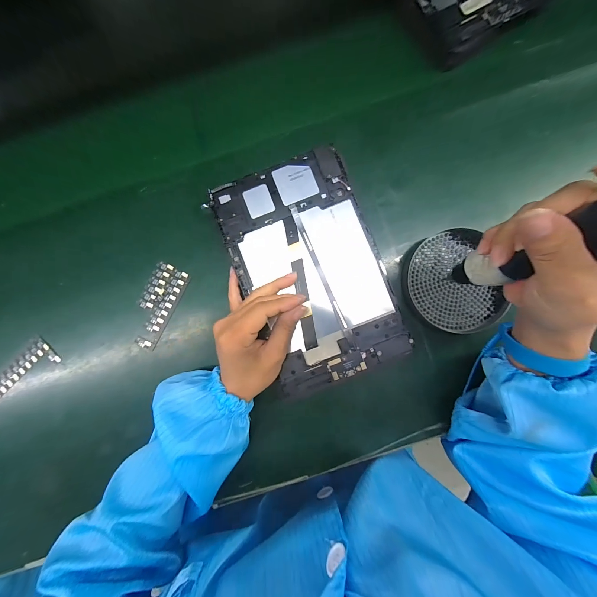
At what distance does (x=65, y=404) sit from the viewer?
0.983 ft

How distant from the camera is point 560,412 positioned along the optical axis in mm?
189

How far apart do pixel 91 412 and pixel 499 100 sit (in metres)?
0.598

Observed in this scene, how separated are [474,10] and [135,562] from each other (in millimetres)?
645

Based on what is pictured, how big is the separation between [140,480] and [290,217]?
0.968 ft

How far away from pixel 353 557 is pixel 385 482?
88 millimetres

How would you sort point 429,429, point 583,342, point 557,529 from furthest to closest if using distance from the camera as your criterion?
point 429,429
point 557,529
point 583,342

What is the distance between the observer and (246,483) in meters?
0.285

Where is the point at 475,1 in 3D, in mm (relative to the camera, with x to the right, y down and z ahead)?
(198, -333, 282)

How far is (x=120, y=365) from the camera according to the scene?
29.4 centimetres

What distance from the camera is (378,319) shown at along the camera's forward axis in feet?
0.875

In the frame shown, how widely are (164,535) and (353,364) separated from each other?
0.243 metres

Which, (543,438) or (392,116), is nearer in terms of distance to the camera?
(543,438)

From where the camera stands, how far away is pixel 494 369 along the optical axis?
0.730ft

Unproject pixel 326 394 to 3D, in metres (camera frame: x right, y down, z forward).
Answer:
(0.037, 0.126, 0.333)

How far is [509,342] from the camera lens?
23.5cm

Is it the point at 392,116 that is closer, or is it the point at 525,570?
the point at 525,570

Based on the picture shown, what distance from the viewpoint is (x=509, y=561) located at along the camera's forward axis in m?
0.193

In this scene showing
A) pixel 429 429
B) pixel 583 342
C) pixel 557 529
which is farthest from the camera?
pixel 429 429

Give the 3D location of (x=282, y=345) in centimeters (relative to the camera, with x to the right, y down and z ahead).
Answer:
(-1.5, 4.5, 24.1)

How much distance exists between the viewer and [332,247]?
275 mm

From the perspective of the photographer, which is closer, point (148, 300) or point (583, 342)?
point (583, 342)
